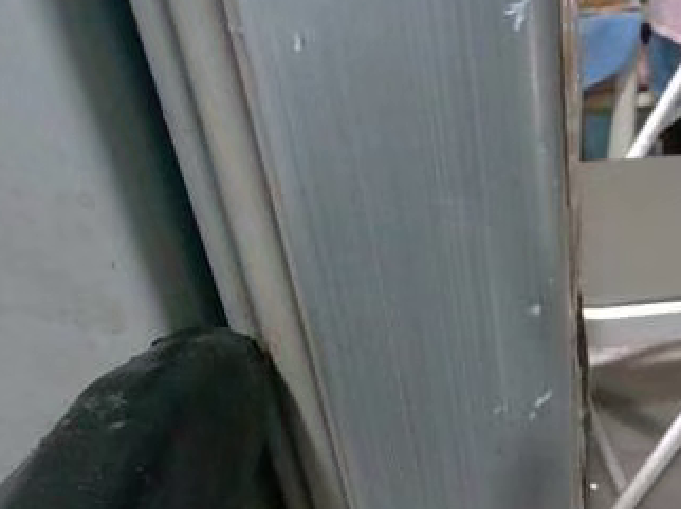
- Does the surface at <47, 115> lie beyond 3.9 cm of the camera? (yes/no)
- yes
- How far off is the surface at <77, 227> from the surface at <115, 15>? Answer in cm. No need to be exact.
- ~2 cm
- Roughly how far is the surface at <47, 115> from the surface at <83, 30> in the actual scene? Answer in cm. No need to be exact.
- ~1 cm
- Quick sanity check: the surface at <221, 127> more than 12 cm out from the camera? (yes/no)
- no
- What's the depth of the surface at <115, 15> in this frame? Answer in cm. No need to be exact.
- ~9 cm
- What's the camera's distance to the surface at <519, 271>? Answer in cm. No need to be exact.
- ~9 cm
